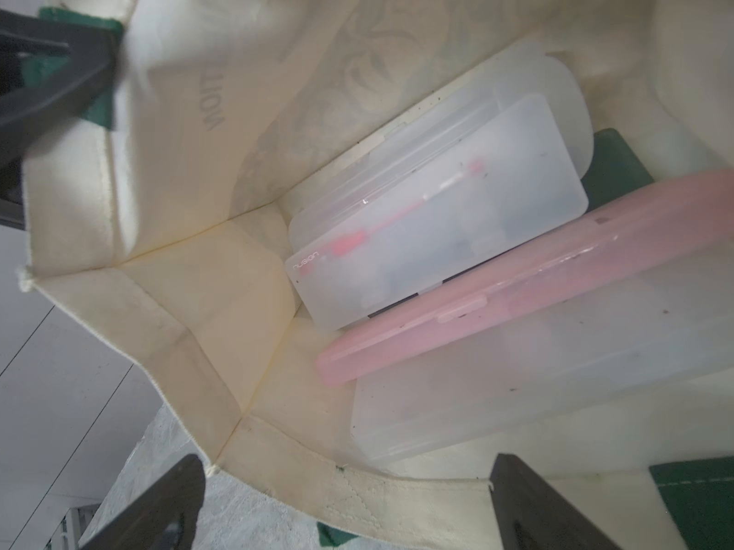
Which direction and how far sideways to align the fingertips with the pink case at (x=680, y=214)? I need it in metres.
Maybe 0.125 m right.
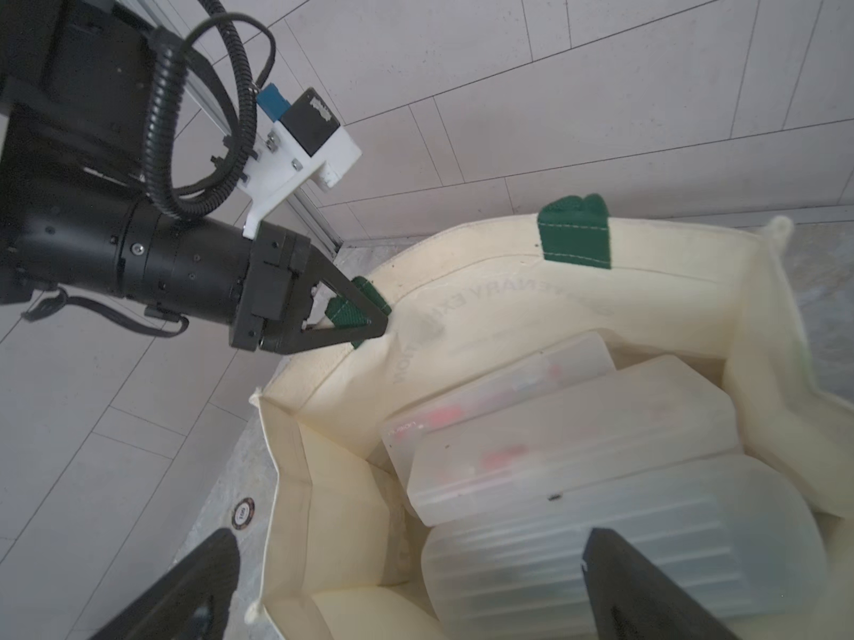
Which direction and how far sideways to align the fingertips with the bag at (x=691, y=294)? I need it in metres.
Maybe 0.143 m right.
